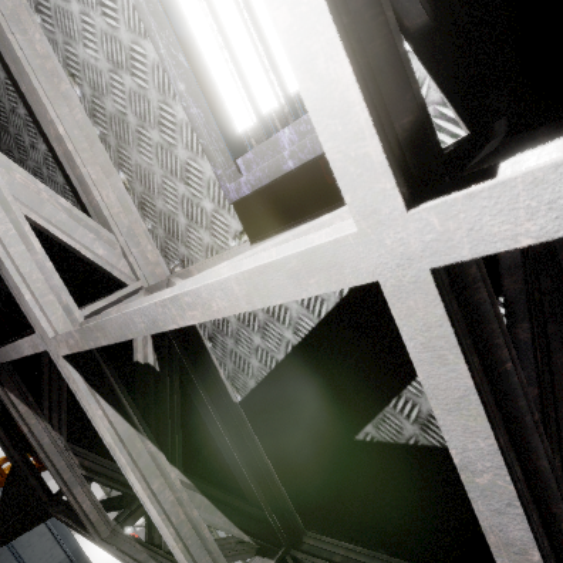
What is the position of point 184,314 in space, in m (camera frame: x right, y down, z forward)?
(-0.29, 0.10, 1.32)

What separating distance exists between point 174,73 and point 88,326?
100 cm

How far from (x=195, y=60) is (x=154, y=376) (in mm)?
1685

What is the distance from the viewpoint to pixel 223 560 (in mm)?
2569

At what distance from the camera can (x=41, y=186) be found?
2.34m

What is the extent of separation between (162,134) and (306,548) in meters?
2.72

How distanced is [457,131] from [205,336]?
6.08 ft

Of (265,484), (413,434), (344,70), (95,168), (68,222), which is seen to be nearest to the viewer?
(344,70)

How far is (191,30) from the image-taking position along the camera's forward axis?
1.51 metres

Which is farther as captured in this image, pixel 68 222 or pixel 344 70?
pixel 68 222

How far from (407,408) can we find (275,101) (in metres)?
1.39

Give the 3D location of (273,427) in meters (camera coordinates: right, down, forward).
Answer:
(-0.05, 0.91, 2.76)

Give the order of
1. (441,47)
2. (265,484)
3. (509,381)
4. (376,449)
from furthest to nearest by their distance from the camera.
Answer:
1. (265,484)
2. (376,449)
3. (441,47)
4. (509,381)

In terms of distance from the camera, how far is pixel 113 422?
7.68ft

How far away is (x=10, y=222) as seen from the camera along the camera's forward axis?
2218 millimetres

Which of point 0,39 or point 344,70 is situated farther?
point 0,39

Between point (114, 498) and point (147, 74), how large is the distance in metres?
4.35

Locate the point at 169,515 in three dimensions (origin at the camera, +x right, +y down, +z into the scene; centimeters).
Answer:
(-64, 134, 244)

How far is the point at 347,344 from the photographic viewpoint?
6.86ft

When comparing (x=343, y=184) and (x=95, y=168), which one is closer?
(x=343, y=184)

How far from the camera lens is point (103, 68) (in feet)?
7.69

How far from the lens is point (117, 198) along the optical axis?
2.64m

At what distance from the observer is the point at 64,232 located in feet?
7.83
